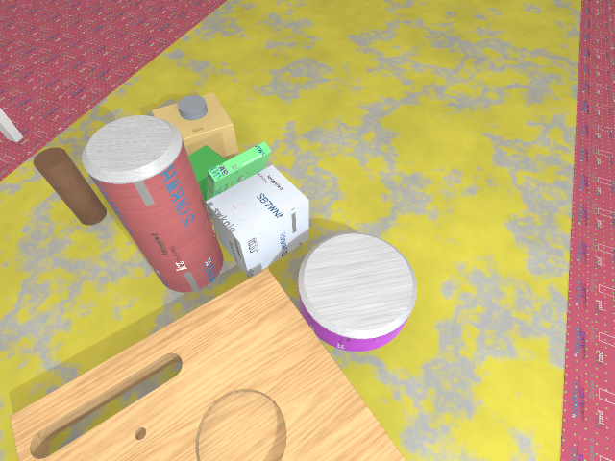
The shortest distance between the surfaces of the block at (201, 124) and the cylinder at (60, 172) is 74 millimeters.
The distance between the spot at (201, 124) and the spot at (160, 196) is 178 millimeters.
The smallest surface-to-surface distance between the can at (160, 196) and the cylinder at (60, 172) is 76 millimeters.
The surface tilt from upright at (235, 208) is 90°.
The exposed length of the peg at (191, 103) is 9 millimeters.
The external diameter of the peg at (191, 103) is 27 millimeters.
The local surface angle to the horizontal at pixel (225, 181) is 66°.
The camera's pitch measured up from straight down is 36°.
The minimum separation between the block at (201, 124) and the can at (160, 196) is 87 millimeters.
